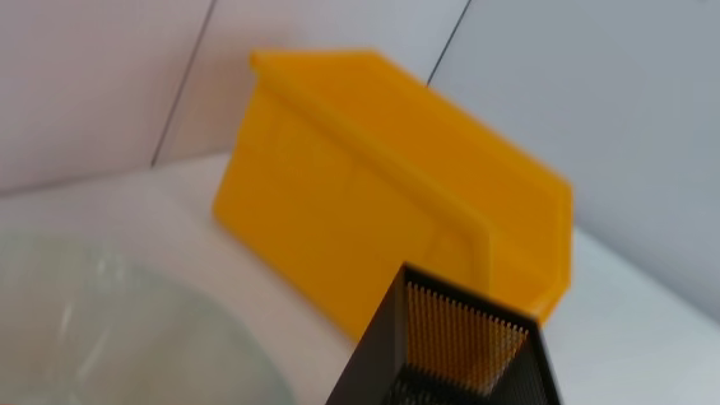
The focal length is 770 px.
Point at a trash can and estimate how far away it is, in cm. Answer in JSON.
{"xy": [384, 203], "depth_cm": 43.3}
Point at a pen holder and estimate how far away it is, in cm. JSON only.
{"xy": [447, 381], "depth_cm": 29.0}
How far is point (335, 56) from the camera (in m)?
0.527
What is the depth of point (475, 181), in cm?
53.1
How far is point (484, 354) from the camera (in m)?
0.369
